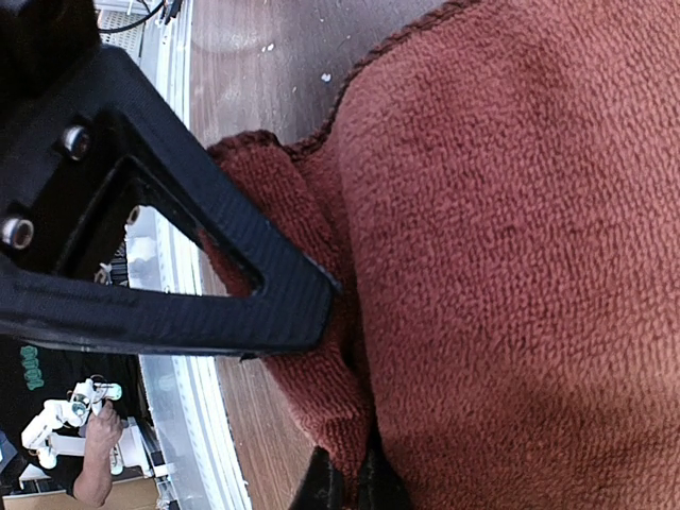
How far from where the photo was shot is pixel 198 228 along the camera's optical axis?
0.074 metres

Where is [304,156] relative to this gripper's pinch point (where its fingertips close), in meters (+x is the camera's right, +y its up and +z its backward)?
(-0.013, 0.081, -0.003)

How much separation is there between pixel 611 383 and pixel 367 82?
0.241 feet

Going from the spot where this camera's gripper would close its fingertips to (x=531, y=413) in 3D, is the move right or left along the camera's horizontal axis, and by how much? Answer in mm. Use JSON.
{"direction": "right", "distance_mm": 31}

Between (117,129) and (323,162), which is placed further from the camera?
(323,162)

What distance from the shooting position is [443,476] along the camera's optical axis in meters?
0.067

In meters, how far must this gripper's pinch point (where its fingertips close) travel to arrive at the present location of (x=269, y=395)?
0.067

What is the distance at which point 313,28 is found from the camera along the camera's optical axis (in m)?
0.109

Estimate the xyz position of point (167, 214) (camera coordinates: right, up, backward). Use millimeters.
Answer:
(-48, 11, -89)

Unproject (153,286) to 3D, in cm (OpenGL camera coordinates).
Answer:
(-21.7, -3.8, -36.9)

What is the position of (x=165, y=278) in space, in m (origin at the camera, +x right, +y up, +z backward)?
(-0.164, -0.024, -0.300)

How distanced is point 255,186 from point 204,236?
0.019 m

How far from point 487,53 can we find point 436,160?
0.022 meters

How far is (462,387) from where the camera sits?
6.2 cm

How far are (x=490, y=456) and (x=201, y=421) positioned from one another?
255 millimetres

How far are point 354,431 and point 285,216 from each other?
5.4 centimetres

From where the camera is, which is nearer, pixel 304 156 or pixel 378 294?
pixel 378 294

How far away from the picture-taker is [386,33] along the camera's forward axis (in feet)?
0.275

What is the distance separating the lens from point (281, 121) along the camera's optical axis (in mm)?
128

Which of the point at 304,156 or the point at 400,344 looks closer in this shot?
the point at 400,344

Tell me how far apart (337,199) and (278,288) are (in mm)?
32

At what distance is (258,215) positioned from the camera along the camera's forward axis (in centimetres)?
7.1

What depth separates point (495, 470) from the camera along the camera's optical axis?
2.37 inches

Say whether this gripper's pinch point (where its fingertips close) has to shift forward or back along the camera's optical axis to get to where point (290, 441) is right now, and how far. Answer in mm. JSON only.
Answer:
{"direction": "forward", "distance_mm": 46}

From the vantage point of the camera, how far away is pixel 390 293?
0.073 meters
